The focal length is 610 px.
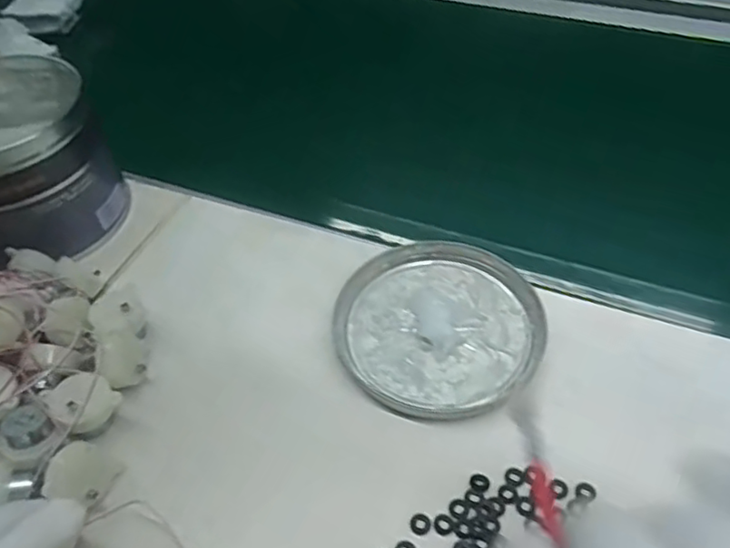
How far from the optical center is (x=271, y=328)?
39.4cm

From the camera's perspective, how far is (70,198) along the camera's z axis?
421 mm

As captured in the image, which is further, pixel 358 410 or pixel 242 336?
pixel 242 336

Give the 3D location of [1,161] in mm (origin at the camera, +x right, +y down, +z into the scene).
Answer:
(-224, -70, 376)

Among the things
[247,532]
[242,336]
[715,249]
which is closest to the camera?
[247,532]

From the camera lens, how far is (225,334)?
39.1 cm

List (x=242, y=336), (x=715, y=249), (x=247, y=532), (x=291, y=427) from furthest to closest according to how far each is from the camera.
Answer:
(x=715, y=249) > (x=242, y=336) > (x=291, y=427) > (x=247, y=532)

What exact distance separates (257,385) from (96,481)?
3.88 inches

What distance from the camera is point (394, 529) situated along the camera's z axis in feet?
1.012

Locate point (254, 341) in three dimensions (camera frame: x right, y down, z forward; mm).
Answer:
(-70, 43, 388)

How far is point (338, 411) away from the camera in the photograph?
353mm

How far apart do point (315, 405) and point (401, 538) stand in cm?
8.9

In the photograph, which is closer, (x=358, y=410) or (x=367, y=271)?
(x=358, y=410)

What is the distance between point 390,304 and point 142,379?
6.42 inches

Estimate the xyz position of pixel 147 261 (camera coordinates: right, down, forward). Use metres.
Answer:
(-0.156, -0.009, 0.438)

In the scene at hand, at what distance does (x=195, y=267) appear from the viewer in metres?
0.431

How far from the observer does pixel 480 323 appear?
1.293 ft

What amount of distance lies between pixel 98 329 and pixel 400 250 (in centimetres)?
20.3

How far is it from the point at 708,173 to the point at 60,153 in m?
0.878

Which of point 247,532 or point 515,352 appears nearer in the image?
point 247,532

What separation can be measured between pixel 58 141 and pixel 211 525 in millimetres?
261

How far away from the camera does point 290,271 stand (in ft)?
1.412

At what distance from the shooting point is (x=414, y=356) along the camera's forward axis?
0.384 metres
